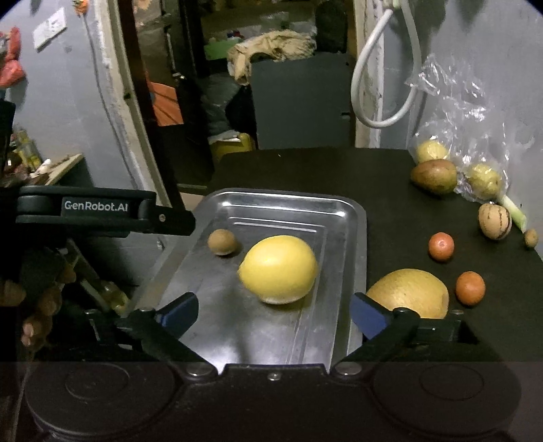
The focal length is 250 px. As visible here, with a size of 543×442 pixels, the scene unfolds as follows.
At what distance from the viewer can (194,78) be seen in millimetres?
1269

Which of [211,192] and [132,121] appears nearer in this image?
[211,192]

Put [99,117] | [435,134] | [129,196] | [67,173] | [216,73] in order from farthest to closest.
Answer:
[216,73] → [67,173] → [99,117] → [435,134] → [129,196]

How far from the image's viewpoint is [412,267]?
0.764ft

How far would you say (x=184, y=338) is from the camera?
19.9cm

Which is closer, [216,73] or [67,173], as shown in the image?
[67,173]

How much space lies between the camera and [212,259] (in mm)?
267

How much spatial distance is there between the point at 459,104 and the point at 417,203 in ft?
0.58

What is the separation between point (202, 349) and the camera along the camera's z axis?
19.2cm

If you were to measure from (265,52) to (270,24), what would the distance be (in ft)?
2.15

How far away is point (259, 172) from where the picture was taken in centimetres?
39.6

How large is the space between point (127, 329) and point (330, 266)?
0.666 feet

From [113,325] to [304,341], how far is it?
153mm

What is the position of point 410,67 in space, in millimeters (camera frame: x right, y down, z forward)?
(364, -446, 498)

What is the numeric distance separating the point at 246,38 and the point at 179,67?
63.9 centimetres

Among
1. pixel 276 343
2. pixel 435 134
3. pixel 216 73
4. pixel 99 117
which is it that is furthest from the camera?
pixel 216 73

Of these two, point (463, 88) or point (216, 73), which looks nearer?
point (463, 88)

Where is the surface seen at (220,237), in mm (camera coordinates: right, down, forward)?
(-57, 4, 261)

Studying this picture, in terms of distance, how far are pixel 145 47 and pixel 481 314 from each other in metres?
1.80

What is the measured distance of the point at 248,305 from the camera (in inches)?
8.76

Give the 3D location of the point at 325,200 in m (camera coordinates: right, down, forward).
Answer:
(0.061, -0.041, 0.303)

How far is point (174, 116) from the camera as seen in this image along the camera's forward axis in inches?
54.68

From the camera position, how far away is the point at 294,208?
1.030ft
